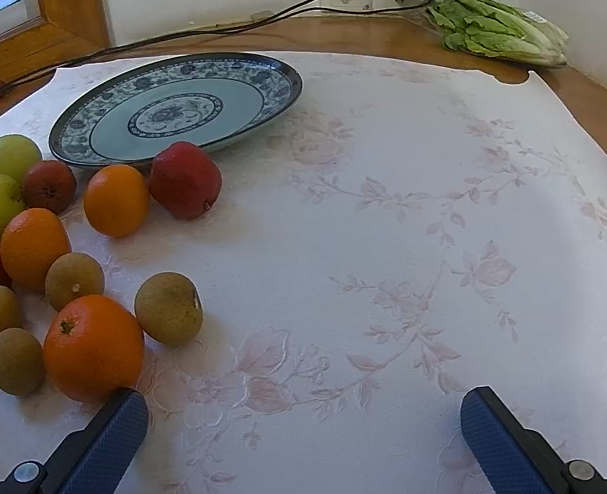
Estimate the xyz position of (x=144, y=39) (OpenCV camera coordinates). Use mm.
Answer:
(-244, -328, 485)

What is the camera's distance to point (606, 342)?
0.383ft

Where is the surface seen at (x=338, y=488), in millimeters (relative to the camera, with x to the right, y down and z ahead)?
(10, 69, 92)

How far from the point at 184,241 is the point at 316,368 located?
8.3cm

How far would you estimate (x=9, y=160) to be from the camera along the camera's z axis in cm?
16.6

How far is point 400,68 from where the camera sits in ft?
1.064

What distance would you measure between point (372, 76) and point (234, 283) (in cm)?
24.5

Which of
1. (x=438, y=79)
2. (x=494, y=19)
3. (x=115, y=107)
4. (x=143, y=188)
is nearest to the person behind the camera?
(x=143, y=188)

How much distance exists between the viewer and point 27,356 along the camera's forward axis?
10.4cm

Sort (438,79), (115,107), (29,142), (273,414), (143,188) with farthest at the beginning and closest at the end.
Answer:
(438,79), (115,107), (29,142), (143,188), (273,414)

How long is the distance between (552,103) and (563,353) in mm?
284

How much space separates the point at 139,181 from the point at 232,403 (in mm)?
104

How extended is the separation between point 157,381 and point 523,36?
1.770 ft

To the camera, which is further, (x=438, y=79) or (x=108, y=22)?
(x=108, y=22)

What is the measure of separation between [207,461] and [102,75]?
0.413m

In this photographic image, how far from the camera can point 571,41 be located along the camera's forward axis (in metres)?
0.471

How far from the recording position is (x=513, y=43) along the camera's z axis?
0.382 metres

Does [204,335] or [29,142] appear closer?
[204,335]

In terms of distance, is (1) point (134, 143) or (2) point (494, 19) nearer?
(1) point (134, 143)

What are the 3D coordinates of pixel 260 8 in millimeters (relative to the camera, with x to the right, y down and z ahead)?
(-67, -377, 506)

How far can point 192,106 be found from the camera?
25.1 centimetres

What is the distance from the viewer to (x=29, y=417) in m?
0.101

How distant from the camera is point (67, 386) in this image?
0.307 ft
